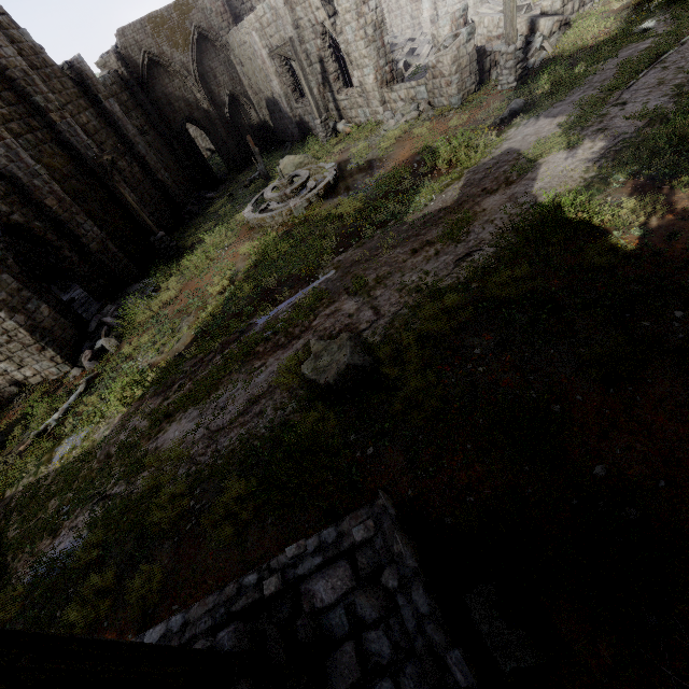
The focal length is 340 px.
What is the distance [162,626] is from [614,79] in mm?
15819

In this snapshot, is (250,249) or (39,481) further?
(250,249)

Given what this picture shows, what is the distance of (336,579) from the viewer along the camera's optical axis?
3.63 metres

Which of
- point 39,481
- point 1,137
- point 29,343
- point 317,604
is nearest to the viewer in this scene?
point 317,604

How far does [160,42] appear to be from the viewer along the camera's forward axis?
73.6 ft

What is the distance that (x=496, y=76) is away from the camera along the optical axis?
14.1 meters

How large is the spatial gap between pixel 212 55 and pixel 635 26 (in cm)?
2513

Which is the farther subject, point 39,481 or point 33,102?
point 33,102

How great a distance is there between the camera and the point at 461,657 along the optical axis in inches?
111

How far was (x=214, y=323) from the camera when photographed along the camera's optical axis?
10.0 meters

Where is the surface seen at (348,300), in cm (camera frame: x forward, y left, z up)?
(803, -9, 102)

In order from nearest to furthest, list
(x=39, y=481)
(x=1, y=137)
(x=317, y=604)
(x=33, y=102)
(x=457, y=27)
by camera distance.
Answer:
1. (x=317, y=604)
2. (x=39, y=481)
3. (x=1, y=137)
4. (x=33, y=102)
5. (x=457, y=27)

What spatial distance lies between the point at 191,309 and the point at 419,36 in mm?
27196

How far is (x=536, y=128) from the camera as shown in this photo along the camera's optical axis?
9695 millimetres

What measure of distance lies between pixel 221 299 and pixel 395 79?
14.3m

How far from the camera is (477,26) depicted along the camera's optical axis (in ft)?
55.0

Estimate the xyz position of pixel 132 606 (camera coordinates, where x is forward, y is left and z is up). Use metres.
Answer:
(5.05, 3.10, -3.85)

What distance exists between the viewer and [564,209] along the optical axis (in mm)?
6559

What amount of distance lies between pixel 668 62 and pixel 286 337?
497 inches

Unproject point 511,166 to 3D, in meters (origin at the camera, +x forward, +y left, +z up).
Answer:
(8.84, -4.29, 4.57)

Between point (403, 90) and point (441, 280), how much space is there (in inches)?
523

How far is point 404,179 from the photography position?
37.0 feet

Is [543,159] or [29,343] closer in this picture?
[543,159]
